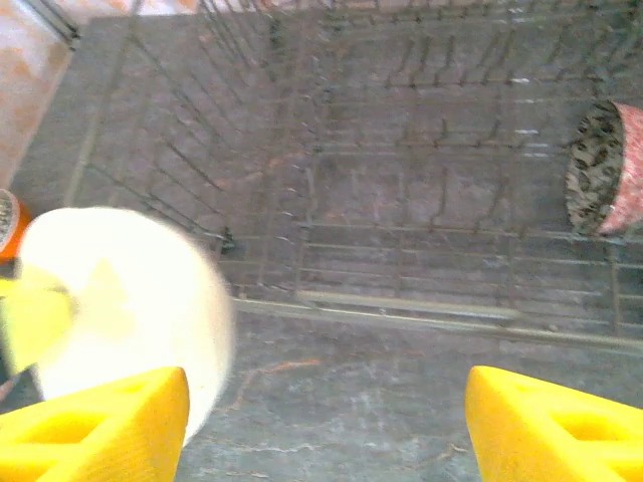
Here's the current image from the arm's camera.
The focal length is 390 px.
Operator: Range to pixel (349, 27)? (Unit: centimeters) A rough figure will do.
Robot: The camera is 58 cm from pixel (349, 27).
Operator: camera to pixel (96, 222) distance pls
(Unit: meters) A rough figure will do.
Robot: Its depth is about 0.15 m.
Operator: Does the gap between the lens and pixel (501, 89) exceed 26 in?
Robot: no
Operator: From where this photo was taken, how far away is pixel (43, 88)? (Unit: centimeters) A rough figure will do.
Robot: 74 cm.
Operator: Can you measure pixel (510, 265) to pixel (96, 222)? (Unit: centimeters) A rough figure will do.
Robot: About 39 cm apart.
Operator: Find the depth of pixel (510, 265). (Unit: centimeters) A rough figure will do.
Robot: Close to 42 cm.
